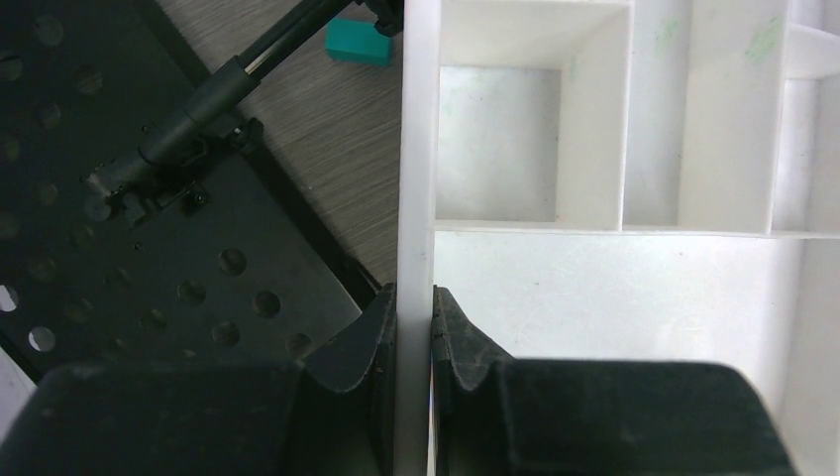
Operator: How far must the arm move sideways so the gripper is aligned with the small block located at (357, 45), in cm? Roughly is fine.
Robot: 5 centimetres to the left
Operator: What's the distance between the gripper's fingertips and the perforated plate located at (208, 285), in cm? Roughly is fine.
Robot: 26 centimetres
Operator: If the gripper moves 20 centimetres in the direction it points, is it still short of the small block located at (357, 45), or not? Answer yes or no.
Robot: Yes
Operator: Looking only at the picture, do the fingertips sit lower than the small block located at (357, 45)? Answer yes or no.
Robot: Yes
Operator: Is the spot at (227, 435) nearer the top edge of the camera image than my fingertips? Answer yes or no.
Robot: No
